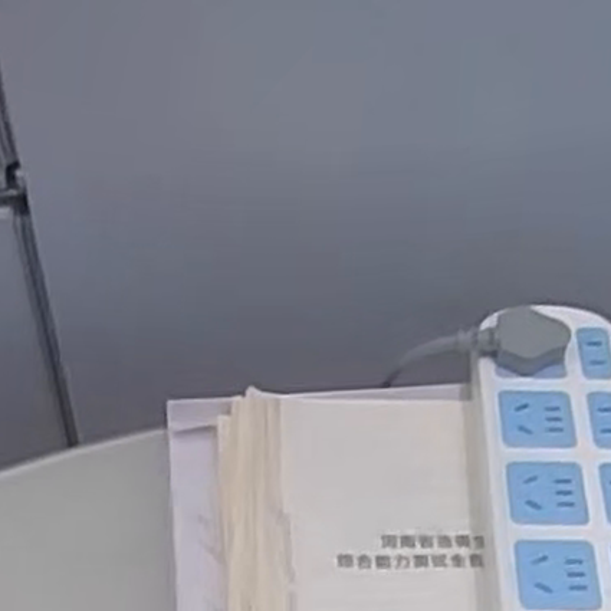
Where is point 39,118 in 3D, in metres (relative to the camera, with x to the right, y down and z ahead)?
(-0.229, -0.160, 1.032)

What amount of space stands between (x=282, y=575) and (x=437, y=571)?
0.069 metres

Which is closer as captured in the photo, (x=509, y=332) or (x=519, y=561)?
(x=519, y=561)

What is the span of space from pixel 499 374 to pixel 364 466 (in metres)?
0.079

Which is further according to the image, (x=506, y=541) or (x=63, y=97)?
(x=63, y=97)

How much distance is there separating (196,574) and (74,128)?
613 millimetres

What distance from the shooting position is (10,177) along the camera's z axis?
0.577 metres

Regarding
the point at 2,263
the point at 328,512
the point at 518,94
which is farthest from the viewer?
the point at 518,94

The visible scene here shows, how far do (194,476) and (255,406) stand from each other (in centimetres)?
4.5

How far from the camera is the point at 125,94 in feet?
3.319

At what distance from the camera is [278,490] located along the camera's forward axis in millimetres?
524

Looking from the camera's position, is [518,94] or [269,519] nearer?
[269,519]

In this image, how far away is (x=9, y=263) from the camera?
0.602 meters

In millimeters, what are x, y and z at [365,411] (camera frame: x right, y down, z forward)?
(30, 52, 563)

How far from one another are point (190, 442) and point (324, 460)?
6.6 centimetres

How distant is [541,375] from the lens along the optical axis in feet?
1.773

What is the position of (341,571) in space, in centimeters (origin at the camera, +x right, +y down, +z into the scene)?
(1.6, 11.7, 49.6)

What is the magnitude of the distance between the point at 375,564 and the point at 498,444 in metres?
0.078

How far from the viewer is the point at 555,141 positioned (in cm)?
75.8

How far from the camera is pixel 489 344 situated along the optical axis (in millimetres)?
547

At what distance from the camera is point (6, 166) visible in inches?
22.53

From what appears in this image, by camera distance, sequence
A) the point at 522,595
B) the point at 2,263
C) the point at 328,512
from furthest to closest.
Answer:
1. the point at 2,263
2. the point at 328,512
3. the point at 522,595

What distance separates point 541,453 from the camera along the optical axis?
511 millimetres
